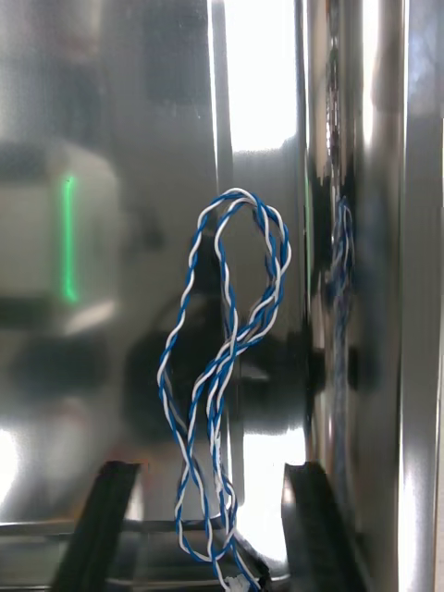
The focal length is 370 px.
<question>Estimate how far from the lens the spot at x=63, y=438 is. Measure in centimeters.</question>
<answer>13.2 cm</answer>
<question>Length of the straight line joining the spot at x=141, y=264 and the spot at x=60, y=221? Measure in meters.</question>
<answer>0.031 m</answer>
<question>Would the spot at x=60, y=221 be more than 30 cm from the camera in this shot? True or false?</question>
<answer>false</answer>
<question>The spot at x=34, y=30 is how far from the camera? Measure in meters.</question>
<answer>0.116 m</answer>
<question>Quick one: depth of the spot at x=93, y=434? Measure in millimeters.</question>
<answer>132 mm</answer>
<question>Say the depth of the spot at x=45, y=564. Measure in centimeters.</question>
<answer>14.0 cm</answer>
